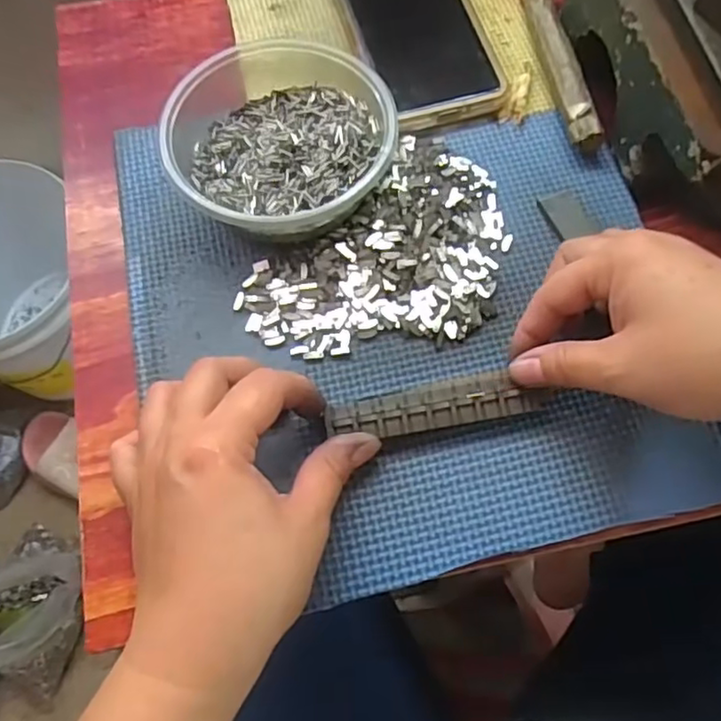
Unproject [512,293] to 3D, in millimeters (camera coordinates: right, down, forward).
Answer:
(78, -34, 330)

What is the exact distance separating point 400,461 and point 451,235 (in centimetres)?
11.9

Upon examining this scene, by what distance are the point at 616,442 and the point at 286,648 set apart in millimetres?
260

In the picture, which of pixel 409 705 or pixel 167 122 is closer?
pixel 167 122

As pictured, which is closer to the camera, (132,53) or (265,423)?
(265,423)

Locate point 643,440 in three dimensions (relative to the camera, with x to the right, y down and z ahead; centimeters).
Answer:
(13.3, 3.8, 30.0)

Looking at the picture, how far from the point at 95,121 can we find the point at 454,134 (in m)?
0.217

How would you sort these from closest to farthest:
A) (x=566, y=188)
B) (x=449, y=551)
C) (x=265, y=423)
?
(x=265, y=423) < (x=449, y=551) < (x=566, y=188)

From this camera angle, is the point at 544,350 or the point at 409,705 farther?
the point at 409,705

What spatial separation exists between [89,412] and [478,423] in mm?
191

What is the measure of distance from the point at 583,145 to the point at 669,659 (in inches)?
12.70

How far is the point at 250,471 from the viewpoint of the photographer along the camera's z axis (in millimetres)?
243

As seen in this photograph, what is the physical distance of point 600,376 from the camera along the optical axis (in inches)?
10.09

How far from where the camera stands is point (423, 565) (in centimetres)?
27.9

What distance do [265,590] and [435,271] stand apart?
177 millimetres

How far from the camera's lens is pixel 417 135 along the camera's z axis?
1.202 ft

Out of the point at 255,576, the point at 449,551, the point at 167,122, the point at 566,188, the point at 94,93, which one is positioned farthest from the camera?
the point at 94,93

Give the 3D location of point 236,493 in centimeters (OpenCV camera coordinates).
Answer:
(-4.5, 4.8, 23.4)

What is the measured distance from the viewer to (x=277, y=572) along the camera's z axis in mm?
229

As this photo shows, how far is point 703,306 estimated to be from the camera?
8.81 inches

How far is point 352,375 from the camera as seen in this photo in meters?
0.314

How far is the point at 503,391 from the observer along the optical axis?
29.7 cm

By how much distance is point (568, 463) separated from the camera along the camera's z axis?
0.296 meters
